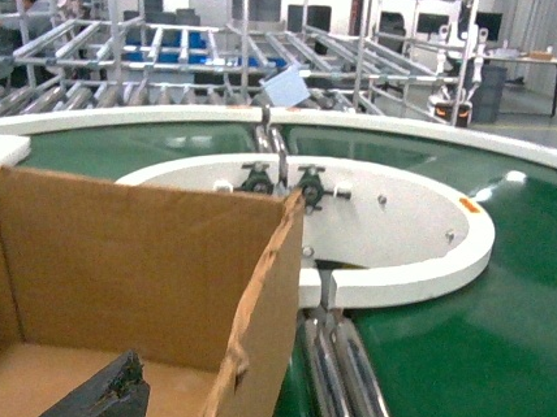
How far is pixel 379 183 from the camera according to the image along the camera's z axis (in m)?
1.116

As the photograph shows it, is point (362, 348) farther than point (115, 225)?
Yes

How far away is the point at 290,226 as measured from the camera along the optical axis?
0.378 meters

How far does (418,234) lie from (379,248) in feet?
0.332

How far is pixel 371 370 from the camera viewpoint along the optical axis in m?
0.538

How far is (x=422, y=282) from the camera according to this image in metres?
0.667

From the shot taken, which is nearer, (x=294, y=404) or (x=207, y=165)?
(x=294, y=404)

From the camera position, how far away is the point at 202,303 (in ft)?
1.578

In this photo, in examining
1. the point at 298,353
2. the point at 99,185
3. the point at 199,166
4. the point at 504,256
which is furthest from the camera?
the point at 199,166

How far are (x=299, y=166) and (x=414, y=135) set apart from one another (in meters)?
0.588

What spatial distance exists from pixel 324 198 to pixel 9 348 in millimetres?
745

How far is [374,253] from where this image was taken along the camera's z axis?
110.0 cm

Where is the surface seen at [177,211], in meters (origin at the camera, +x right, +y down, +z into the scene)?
(-0.085, 0.003, 0.454)

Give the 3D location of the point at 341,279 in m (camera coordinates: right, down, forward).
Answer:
(0.079, 0.089, 0.643)

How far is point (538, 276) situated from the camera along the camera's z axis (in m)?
0.768

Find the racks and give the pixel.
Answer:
[190, 50]

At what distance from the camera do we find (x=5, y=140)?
1.174m

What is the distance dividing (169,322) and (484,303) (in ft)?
1.414
